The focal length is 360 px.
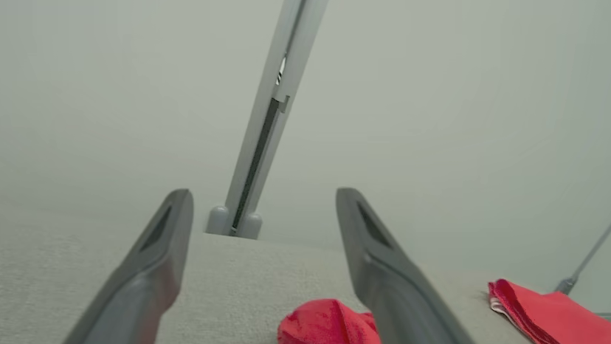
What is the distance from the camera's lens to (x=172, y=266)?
0.08m

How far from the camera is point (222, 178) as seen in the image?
756 millimetres

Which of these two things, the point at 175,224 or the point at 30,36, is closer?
the point at 175,224

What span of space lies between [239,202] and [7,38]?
0.52 meters

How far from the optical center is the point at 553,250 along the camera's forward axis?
3.571 feet

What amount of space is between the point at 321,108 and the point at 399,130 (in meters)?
0.19

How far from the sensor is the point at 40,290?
0.891 feet

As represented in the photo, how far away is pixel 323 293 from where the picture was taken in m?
0.40

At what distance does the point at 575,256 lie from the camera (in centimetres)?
112.3

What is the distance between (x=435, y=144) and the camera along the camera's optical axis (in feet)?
2.75

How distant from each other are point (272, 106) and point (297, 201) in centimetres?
22.2

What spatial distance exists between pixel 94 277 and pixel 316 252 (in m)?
0.28

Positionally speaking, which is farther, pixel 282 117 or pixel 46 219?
pixel 282 117

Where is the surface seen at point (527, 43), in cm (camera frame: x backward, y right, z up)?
(-78.8, 46.2, 26.8)

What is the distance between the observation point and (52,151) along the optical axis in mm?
628

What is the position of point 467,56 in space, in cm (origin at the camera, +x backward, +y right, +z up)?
(-76.7, 33.0, 23.7)

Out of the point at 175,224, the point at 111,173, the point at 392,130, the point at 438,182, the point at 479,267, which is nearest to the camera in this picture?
the point at 175,224

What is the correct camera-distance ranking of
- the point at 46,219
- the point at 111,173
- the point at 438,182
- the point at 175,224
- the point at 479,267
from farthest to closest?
the point at 479,267 > the point at 438,182 > the point at 111,173 > the point at 46,219 > the point at 175,224

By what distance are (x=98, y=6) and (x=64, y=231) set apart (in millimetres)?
399

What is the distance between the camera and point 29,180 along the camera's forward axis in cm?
63.7

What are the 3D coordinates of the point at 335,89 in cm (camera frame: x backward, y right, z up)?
(-72.8, 5.8, 16.4)

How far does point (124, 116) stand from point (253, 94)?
0.24 m

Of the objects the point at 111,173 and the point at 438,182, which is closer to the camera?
the point at 111,173
